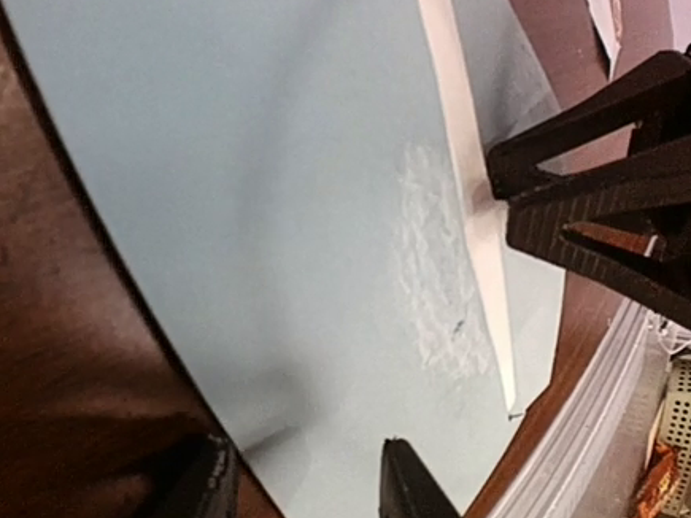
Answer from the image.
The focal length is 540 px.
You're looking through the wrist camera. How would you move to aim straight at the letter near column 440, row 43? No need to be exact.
right by 36 millimeters, then up by 64 millimeters
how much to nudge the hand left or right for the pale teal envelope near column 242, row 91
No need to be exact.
left by 12 millimeters
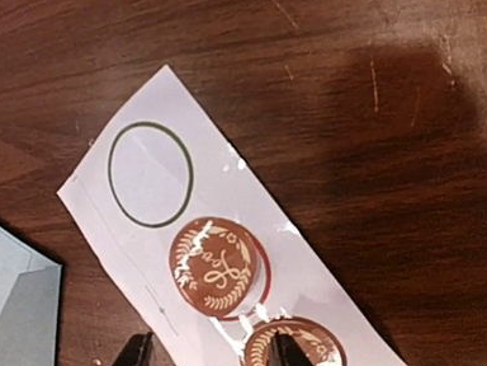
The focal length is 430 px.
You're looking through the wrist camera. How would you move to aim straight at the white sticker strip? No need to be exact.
right by 4 millimeters, then up by 6 millimeters
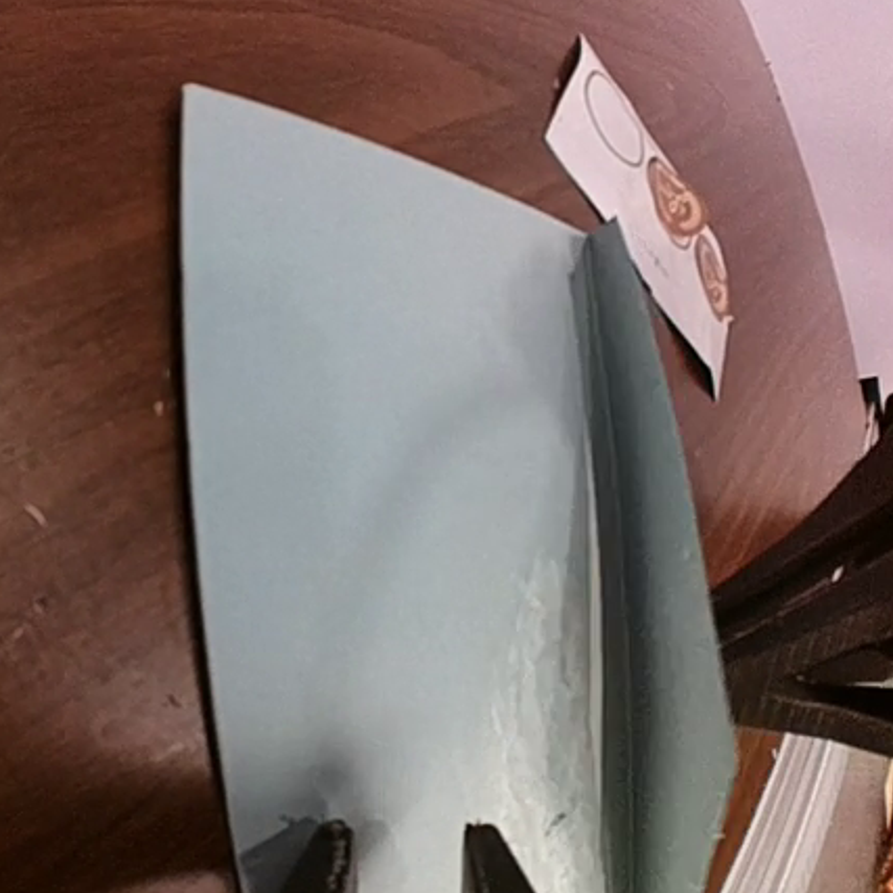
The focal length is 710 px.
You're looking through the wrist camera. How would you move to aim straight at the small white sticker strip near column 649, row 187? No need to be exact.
right by 75 millimeters, then up by 91 millimeters
